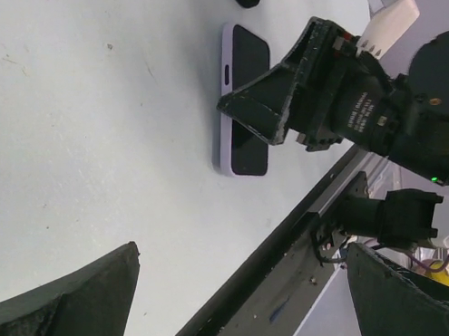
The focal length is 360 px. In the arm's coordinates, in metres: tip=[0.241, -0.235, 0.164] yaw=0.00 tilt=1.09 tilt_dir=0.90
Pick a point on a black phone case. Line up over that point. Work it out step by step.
Black phone case: at (248, 3)
Where the gripper would land: (73, 219)
Gap right in the image ≈ 0.183 m
Gap up in the image ≈ 0.204 m
Image right, in the arm's axes = (cos(yaw), sin(yaw)) = (cos(0.00), sin(0.00)) = (1.000, 0.000)
Image up, in the arm's axes = (-sin(yaw), cos(yaw)) = (0.000, 1.000)
Move = gap right * image right + gap up * image up = 0.183 * (1.000, 0.000) + 0.204 * (0.000, 1.000) = (0.183, 0.204) m
Goal = tip + move = (0.241, -0.235) + (0.183, 0.204) = (0.424, -0.031) m
Length of the move = sqrt(0.183^2 + 0.204^2) = 0.274 m
Lined up before the move (within 0.02 m)? 0.274 >= 0.02, so no
